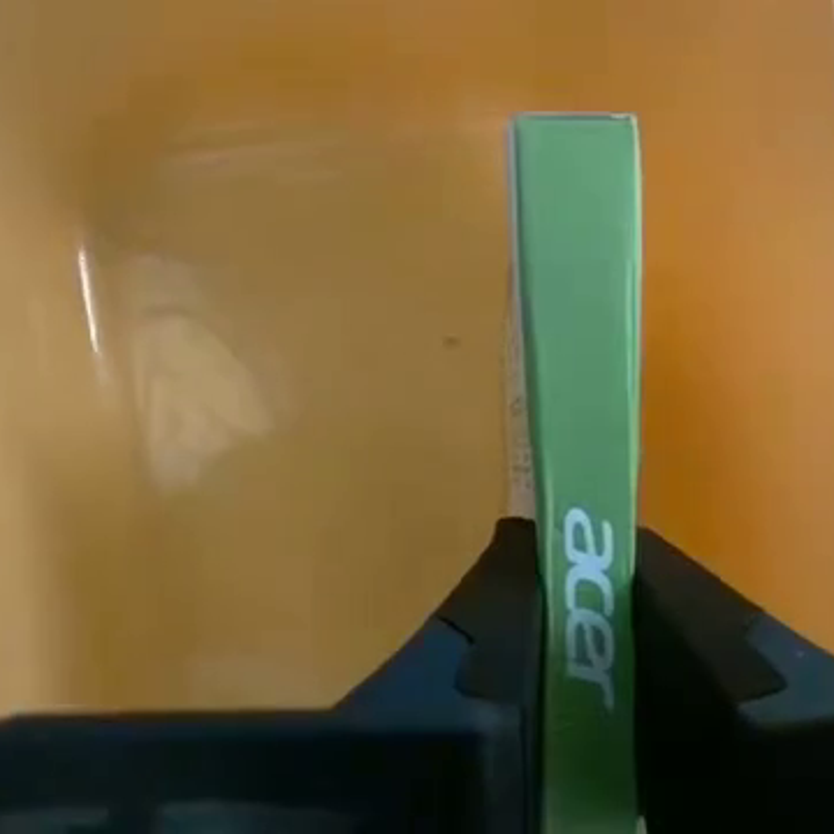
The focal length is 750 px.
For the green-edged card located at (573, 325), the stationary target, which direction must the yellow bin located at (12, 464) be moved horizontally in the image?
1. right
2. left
1.
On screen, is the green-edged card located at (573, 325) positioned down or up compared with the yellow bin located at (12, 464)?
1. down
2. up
2.
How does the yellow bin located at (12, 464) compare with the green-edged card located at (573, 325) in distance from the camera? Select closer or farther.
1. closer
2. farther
2.
